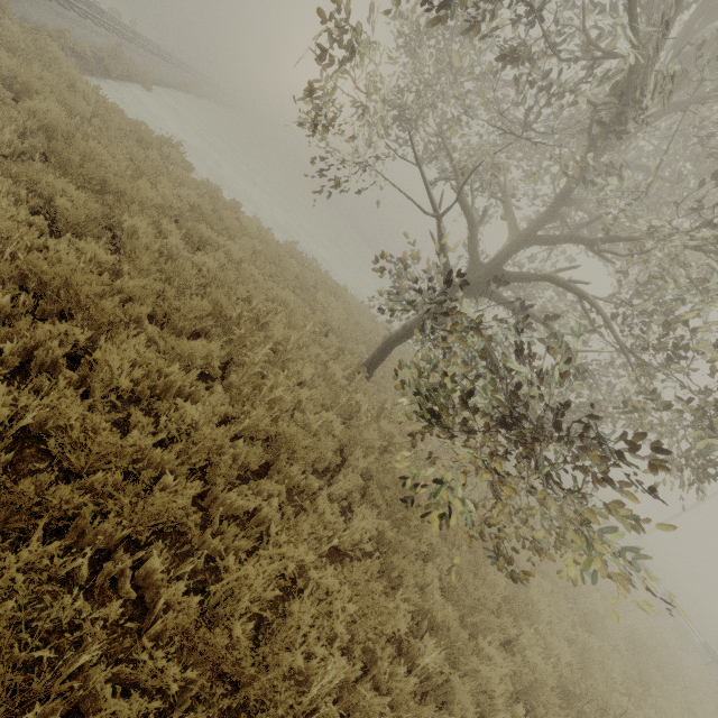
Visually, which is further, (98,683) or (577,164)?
(577,164)

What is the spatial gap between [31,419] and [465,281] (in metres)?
4.92

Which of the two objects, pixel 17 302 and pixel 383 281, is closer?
pixel 17 302

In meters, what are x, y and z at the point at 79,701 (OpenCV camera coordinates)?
(-1.77, 2.17, 2.28)

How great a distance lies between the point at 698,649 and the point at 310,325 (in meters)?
23.5

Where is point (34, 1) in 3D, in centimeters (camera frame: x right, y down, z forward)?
(-1017, -1119, 1124)

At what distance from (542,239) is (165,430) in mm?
7875

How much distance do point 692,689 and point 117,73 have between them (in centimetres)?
2860

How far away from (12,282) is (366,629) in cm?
540

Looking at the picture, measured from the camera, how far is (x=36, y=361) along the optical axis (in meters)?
3.48

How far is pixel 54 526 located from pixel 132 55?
969 inches

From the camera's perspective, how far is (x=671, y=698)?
31.9ft

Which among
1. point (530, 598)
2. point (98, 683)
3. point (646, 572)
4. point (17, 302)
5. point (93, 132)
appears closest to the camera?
point (98, 683)

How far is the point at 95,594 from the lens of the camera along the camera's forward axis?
2.74 m

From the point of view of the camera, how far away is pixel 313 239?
24.2 m

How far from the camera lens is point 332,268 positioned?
68.1ft

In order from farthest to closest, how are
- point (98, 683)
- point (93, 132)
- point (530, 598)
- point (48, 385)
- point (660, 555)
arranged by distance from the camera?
point (660, 555) → point (93, 132) → point (530, 598) → point (48, 385) → point (98, 683)

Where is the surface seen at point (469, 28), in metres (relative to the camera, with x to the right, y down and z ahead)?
(1.43, -4.29, 4.66)

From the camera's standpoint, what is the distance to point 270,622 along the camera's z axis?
3555mm

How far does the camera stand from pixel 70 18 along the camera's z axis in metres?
13.2

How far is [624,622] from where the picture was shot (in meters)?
11.1

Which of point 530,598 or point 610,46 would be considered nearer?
point 610,46

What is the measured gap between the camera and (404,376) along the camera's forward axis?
11891 millimetres
